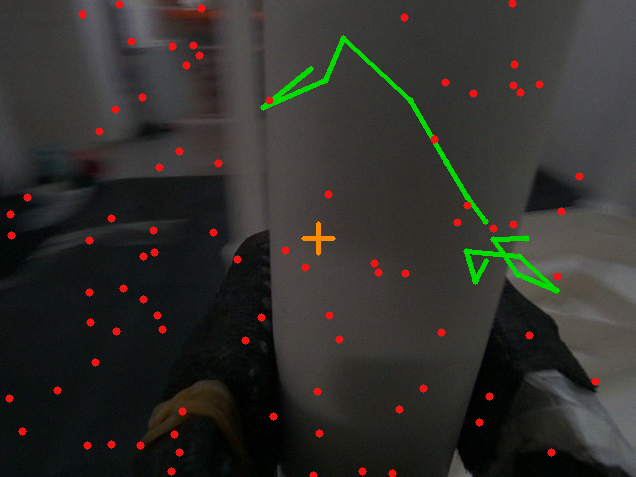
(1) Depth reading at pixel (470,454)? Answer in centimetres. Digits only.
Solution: 6.1
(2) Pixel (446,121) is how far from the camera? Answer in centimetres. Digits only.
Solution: 5.7
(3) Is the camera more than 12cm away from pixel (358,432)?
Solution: nope
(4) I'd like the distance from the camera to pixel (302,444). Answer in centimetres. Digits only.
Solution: 6.1
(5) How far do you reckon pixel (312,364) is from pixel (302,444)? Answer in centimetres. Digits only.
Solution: 1.5
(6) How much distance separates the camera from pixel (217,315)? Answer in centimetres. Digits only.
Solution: 6.2
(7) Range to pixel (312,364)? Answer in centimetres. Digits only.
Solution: 5.6
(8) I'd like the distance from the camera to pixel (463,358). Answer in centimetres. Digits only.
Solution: 5.5
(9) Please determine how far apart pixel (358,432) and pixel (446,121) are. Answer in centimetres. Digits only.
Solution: 4.6
